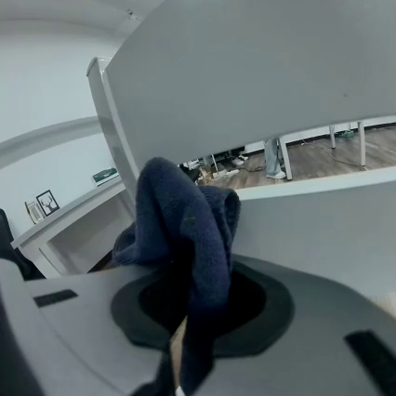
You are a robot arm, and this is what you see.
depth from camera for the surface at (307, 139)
It's roughly 220cm from the lens.
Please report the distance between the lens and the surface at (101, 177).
77cm from the camera.
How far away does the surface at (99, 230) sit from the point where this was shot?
It's about 139cm away.
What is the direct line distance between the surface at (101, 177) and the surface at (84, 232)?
Approximately 92cm.
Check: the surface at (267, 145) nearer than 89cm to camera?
No.
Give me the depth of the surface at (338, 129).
Around 180cm.
